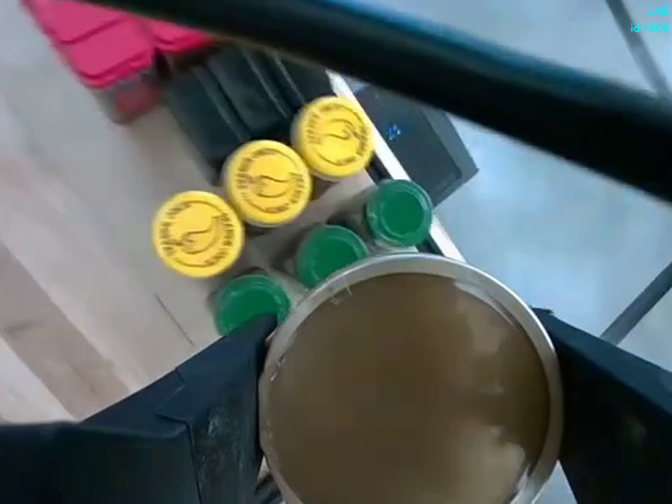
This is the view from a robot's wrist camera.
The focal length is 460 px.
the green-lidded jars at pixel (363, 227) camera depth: 0.292 m
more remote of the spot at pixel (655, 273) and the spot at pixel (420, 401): the spot at pixel (655, 273)
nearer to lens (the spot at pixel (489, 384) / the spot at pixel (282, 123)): the spot at pixel (489, 384)
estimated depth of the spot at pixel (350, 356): 0.086 m
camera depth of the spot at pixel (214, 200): 0.258 m
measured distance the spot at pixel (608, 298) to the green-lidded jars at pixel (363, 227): 1.598 m
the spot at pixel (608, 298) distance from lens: 1.558 m
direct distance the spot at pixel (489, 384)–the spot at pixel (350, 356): 0.027 m
